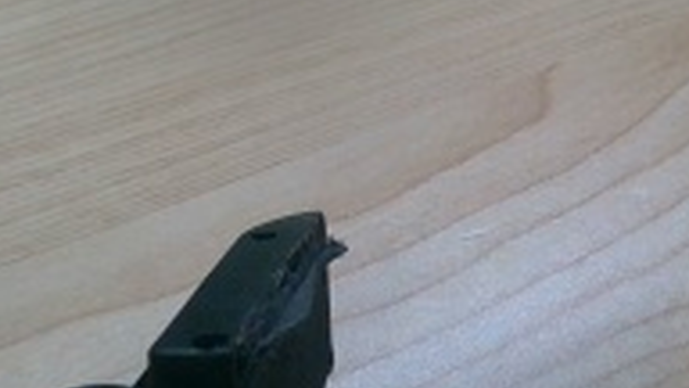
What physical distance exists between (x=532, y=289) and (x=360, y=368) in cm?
3.5

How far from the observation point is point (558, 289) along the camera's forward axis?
0.139m

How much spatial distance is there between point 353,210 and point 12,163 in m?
0.068

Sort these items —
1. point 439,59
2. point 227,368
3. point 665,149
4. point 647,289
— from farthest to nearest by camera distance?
point 439,59 > point 665,149 > point 647,289 > point 227,368

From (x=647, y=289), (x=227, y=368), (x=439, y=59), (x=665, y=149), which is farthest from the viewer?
(x=439, y=59)

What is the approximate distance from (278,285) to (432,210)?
76 mm

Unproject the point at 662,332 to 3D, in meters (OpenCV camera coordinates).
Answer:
(0.057, 0.025, 0.132)

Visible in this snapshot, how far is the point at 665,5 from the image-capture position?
0.194 meters

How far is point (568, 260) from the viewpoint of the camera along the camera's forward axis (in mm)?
143

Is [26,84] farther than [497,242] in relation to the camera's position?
Yes

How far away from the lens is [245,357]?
6.9cm

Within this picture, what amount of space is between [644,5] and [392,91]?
7.3 cm

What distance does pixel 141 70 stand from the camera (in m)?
0.182

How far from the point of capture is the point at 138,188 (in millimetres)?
159

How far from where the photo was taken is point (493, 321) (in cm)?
13.6

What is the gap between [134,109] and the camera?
0.173 m

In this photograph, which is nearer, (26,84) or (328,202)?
(328,202)

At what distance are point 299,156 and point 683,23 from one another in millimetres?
104

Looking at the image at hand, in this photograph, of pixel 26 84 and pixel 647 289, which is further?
pixel 26 84

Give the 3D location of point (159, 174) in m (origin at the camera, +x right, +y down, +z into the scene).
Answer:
(-0.036, -0.004, 0.161)

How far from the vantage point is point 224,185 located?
0.520 feet

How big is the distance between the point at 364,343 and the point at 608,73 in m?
0.090

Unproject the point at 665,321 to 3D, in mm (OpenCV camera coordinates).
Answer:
(58, 23, 134)
